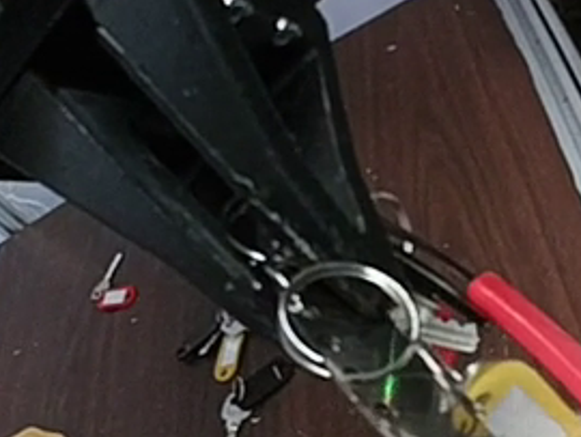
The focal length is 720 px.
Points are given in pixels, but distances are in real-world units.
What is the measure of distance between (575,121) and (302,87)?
0.360 metres

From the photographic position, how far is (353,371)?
111mm

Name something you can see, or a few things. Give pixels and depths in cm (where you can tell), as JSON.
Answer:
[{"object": "red tag", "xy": [117, 295], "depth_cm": 66.3}, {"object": "yellow tag", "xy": [521, 420]}]

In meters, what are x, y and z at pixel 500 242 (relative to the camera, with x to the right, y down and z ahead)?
(0.130, 0.016, 0.438)

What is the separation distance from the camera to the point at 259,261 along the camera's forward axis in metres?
0.128

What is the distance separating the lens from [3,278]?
2.796ft

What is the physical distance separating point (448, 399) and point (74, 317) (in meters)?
0.631

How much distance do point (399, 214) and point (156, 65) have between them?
1.306 ft

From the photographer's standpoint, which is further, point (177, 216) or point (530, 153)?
point (530, 153)

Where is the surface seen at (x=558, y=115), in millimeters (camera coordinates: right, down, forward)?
(184, -70, 470)

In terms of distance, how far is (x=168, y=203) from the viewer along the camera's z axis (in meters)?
0.128

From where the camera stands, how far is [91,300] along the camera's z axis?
2.275 feet

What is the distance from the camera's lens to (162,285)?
631 millimetres

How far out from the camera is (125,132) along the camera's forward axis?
13.2 centimetres

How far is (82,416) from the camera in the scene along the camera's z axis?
0.590m

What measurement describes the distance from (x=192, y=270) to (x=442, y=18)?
0.551 metres

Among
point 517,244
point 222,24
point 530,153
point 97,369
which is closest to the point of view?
point 222,24

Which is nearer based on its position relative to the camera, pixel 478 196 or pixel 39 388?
pixel 478 196
